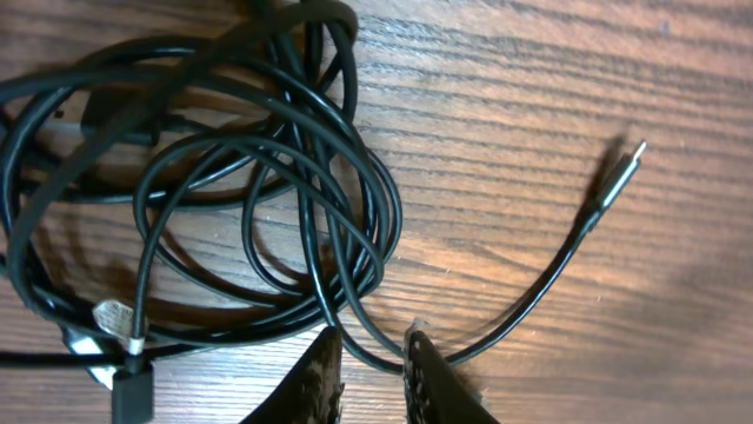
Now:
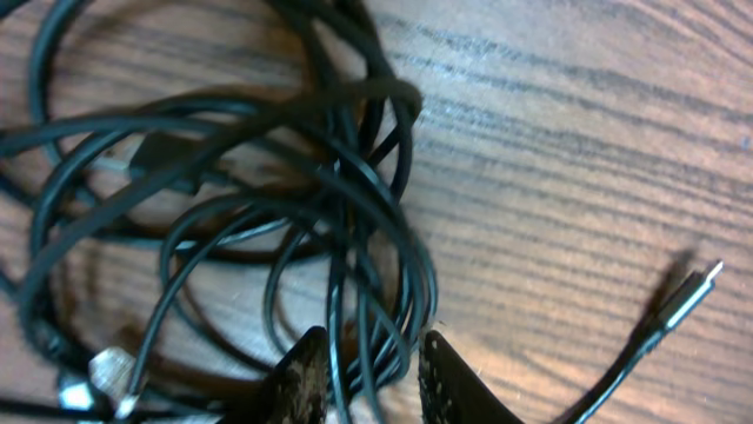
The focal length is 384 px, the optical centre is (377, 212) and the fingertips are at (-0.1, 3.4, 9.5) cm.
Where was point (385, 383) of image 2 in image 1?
[365, 290]
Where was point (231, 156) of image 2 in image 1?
[182, 100]
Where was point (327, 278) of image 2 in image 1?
[297, 206]
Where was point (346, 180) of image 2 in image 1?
[299, 110]
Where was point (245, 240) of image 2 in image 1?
[213, 182]
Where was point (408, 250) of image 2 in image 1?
[368, 169]
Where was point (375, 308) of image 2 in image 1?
[346, 226]
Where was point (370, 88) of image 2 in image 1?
[306, 14]
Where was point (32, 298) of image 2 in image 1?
[20, 267]
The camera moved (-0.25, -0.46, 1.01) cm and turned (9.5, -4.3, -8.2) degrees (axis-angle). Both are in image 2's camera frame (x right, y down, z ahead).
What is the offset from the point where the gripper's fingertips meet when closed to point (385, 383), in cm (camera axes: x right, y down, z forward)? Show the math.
In image 1: (365, 290)
Lens distortion: small
Corrected for the turn = (365, 290) rotated by (-9.5, 4.3, 8.2) degrees = (378, 358)
Shift in y = 358 − 383 = -25 px
Pixels from centre = 358 − 212 = 146 px
Depth = (focal length × move down − pixels from centre × move ahead) / shift = (384 × (-0.46) − 146 × 1.01) / (-25) = (-176.64 − 147.46) / (-25) = -324.1 / (-25) = 13.0 cm
Right of the camera = (x − centre x) × depth / focal length = (385 − 377) × 13.0 / 384 = 0.3 cm
Down from the camera = (y − centre y) × depth / focal length = (383 − 212) × 13.0 / 384 = 5.8 cm
Offset = (right, down, depth) − fingertips = (0.3, 5.8, 13.0) − (-0.1, 3.4, 9.5) = (0.4, 2.4, 3.5) cm
Between the fingers? no
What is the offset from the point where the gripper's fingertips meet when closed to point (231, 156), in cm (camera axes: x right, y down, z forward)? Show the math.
In image 1: (182, 100)
Lens distortion: small
Corrected for the turn = (182, 100) rotated by (-9.5, 4.3, 8.2) degrees = (236, 146)
Shift in y = 146 − 156 = -10 px
Pixels from centre = 146 − 212 = -66 px
Depth = (focal length × move down − pixels from centre × move ahead) / shift = (384 × (-0.46) − (-66) × 1.01) / (-10) = (-176.64 − (-66.66)) / (-10) = -109.98 / (-10) = 11.0 cm
Right of the camera = (x − centre x) × depth / focal length = (231 − 377) × 11.0 / 384 = -4.2 cm
Down from the camera = (y − centre y) × depth / focal length = (156 − 212) × 11.0 / 384 = -1.6 cm
Offset = (right, down, depth) − fingertips = (-4.2, -1.6, 11.0) − (-0.1, 3.4, 9.5) = (-4.1, -5.0, 1.5) cm
Between the fingers? no
